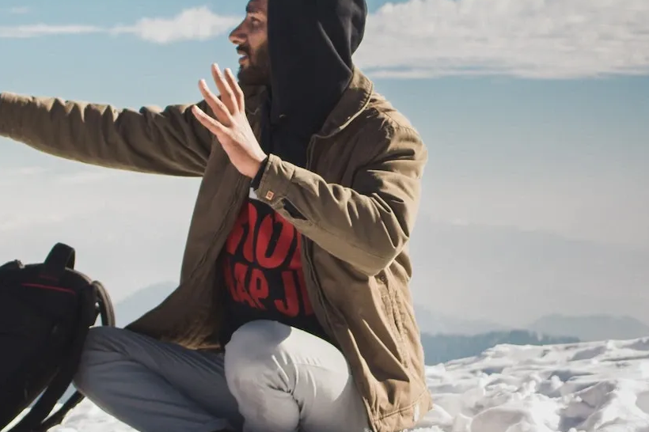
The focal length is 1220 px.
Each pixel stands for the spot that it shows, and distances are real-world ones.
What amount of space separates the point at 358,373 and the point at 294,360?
39 centimetres

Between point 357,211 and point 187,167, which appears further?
point 187,167

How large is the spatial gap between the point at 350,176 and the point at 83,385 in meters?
1.57

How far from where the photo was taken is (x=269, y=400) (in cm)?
513

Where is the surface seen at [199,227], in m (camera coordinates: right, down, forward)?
(-0.58, 0.05, 5.63)

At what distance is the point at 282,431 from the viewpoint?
5.26 metres

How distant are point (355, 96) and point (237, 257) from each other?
0.91 meters

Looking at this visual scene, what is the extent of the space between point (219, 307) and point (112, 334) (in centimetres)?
51

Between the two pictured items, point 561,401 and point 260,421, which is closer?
point 260,421

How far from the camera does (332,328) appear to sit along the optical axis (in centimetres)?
533

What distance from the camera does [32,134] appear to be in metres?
6.00

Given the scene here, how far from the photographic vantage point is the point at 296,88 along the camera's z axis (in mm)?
5448

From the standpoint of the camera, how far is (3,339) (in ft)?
17.3

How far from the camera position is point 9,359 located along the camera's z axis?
5289 millimetres

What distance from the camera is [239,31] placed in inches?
224

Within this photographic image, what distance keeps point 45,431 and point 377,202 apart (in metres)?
1.89

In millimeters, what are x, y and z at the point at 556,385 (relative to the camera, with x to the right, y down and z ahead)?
(1338, 980, 7226)

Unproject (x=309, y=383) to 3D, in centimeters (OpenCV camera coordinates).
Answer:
(-7, 69, 514)

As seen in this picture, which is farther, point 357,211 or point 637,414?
point 637,414

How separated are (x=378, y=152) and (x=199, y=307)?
116 cm

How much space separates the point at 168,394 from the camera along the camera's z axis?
5.53 meters
